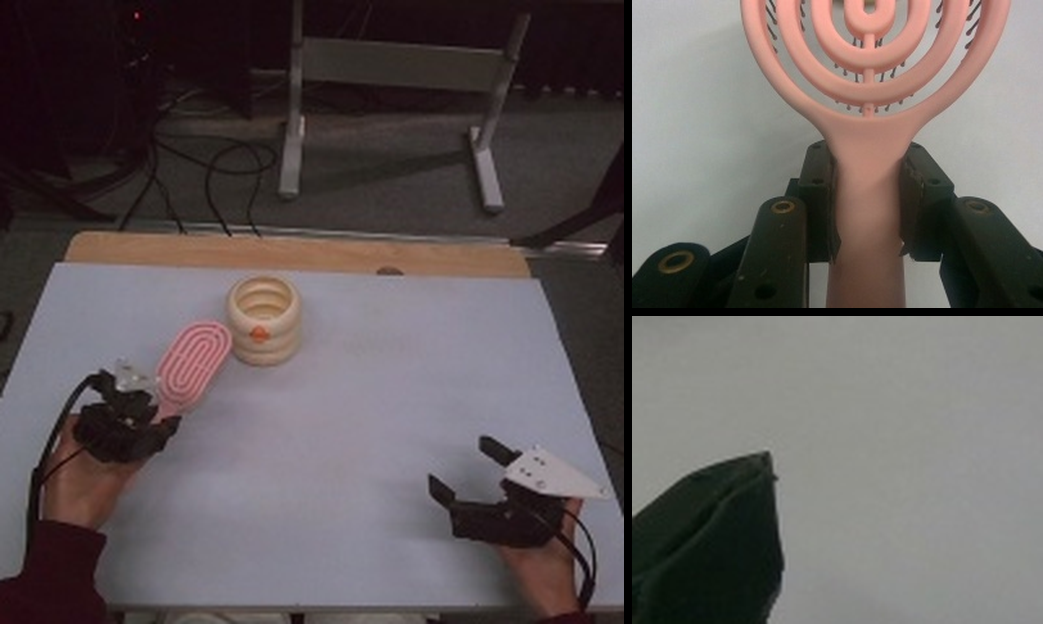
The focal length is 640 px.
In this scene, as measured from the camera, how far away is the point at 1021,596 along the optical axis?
0.171 metres

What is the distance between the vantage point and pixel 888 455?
0.225m

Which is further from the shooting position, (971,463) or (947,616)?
(971,463)

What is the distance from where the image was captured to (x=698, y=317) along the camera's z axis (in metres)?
0.322

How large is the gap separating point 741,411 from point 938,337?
8.8 centimetres

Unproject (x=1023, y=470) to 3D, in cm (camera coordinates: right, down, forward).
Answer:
(6.2, 0.0, 20.7)

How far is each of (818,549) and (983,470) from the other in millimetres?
60

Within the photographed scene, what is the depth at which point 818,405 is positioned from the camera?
0.254 m

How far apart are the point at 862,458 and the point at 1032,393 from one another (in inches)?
2.76

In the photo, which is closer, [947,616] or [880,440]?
[947,616]

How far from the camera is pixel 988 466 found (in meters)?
0.211

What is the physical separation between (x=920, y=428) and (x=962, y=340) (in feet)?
0.200

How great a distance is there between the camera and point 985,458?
0.214 meters

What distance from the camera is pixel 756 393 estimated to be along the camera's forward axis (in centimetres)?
26.7

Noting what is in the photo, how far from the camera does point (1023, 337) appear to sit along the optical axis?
264 millimetres

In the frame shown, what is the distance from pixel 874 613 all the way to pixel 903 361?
12.3 centimetres

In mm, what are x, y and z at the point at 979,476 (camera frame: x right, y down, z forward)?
(47, 2, 209)

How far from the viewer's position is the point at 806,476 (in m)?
0.225

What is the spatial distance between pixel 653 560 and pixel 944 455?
0.159 m

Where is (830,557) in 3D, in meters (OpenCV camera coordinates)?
(-0.001, 0.026, 0.196)
